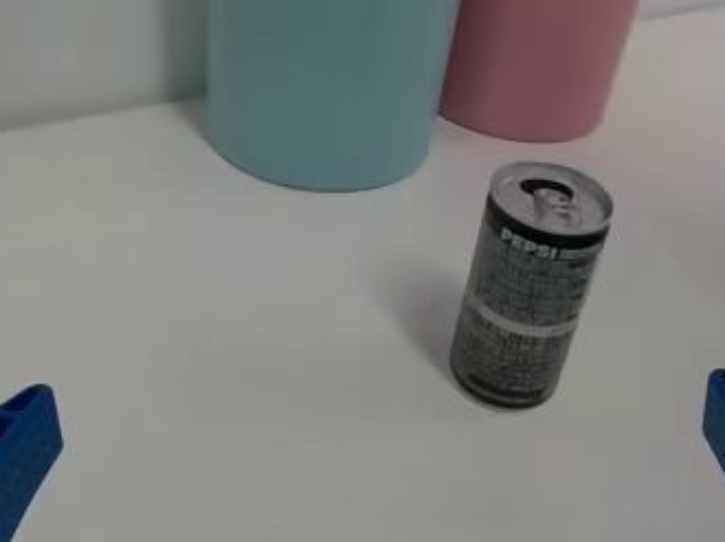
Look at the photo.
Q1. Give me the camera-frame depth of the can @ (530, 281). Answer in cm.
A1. About 35.7 centimeters.

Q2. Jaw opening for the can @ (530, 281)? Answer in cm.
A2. That'd be about 5.1 centimeters.

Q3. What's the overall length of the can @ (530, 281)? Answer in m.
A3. 0.114 meters end to end.

